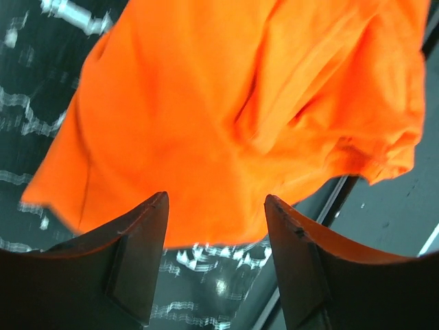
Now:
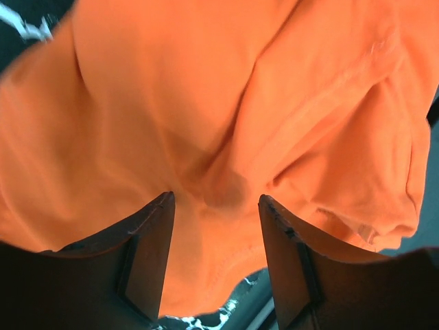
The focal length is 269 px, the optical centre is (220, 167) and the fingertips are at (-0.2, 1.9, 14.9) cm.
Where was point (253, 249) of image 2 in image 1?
[285, 185]
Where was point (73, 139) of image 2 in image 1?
[137, 104]
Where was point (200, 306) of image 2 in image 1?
[248, 232]
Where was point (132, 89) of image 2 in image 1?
[177, 56]
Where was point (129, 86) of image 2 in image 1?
[175, 54]
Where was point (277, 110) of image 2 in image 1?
[289, 59]
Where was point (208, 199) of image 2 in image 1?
[243, 140]
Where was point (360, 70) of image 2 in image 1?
[353, 13]
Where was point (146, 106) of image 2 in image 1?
[188, 70]
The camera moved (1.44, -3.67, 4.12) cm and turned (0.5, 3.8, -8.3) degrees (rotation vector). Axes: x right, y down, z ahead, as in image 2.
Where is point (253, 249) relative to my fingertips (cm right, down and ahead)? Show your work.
Match in image 1: (285, 185)
Lens distortion: small
Corrected for the turn = (285, 185) rotated by (-0.5, -3.8, 8.3) degrees = (263, 195)
Shift in y = 195 - 249 = -54 px
Pixels from centre = 195 - 167 = 28 px
Depth = (focal length * move down - pixels from centre * move ahead) / shift = (269 * (-3.67) - 28 * 4.12) / (-54) = (-987.23 - 115.36) / (-54) = -1102.59 / (-54) = 20.4 cm
Right of the camera = (x - centre x) * depth / focal length = (253 - 220) * 20.4 / 269 = 2.5 cm
Down from the camera = (y - centre y) * depth / focal length = (249 - 167) * 20.4 / 269 = 6.2 cm
Offset = (right, down, depth) - fingertips = (2.5, 6.2, 20.4) - (-0.2, 1.9, 14.9) = (2.7, 4.3, 5.5) cm
Between the fingers? no
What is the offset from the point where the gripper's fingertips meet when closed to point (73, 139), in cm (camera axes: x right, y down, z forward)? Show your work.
Match in image 1: (137, 104)
Lens distortion: small
Corrected for the turn = (137, 104) rotated by (-0.5, -3.8, 8.3) degrees = (127, 92)
Shift in x = 127 - 73 = 54 px
Pixels from centre = 127 - 220 = -93 px
Depth = (focal length * move right - pixels from centre * move ahead) / shift = (269 * 1.44 - (-93) * 4.12) / 54 = (387.36 - (-383.16)) / 54 = 770.52 / 54 = 14.3 cm
Right of the camera = (x - centre x) * depth / focal length = (73 - 220) * 14.3 / 269 = -7.8 cm
Down from the camera = (y - centre y) * depth / focal length = (139 - 167) * 14.3 / 269 = -1.5 cm
Offset = (right, down, depth) - fingertips = (-7.8, -1.5, 14.3) - (-0.2, 1.9, 14.9) = (-7.6, -3.4, -0.6) cm
Between the fingers? no
